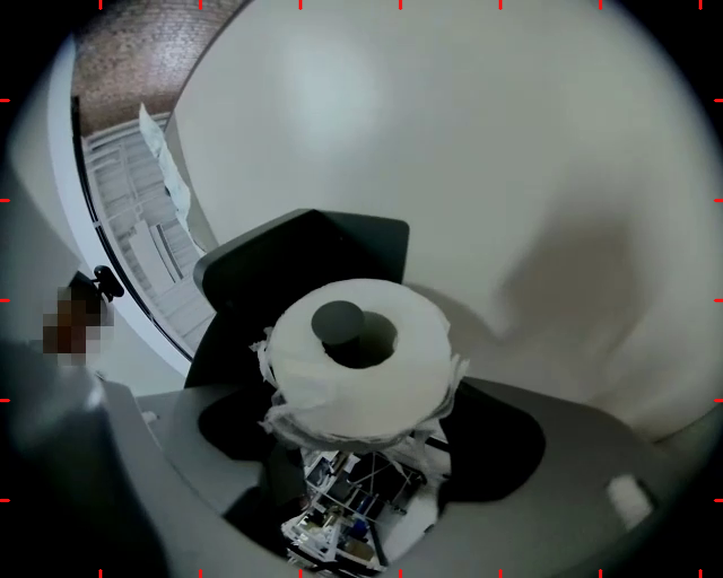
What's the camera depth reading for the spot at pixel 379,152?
0.091 m
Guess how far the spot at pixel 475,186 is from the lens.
0.077 m
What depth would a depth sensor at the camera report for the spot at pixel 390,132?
0.080 m
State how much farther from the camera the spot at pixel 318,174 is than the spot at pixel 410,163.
0.032 m
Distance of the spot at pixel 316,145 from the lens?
0.103 m
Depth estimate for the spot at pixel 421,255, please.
0.121 m
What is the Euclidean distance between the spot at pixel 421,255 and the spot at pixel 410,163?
0.063 m
